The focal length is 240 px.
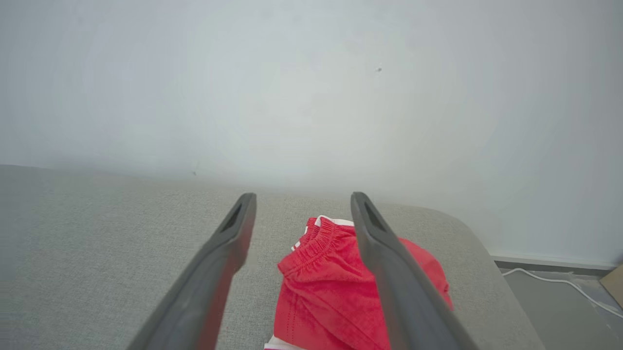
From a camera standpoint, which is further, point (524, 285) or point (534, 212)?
point (524, 285)

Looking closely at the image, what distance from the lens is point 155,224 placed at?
1.091ft

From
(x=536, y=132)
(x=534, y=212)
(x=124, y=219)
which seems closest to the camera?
(x=124, y=219)

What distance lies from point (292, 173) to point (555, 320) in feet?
2.935

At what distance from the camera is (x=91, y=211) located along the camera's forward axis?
339 millimetres

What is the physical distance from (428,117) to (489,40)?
5.89 inches

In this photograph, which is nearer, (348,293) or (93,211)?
(348,293)

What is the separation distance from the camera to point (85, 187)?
387 mm

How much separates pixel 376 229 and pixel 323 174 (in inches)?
18.33

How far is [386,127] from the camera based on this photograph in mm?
469

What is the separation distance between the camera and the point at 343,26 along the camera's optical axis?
38.1 centimetres

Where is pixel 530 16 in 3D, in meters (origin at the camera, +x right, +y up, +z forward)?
(0.341, 0.246, 0.348)

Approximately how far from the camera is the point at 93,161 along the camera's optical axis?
0.594 meters

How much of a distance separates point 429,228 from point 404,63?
282 millimetres

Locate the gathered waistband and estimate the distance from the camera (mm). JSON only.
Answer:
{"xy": [316, 238], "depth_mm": 235}

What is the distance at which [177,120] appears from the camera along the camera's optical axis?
50.4 cm

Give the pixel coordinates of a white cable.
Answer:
(560, 281)

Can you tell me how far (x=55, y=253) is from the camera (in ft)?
0.911

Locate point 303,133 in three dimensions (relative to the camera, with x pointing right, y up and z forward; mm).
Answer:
(-14, 83, 494)
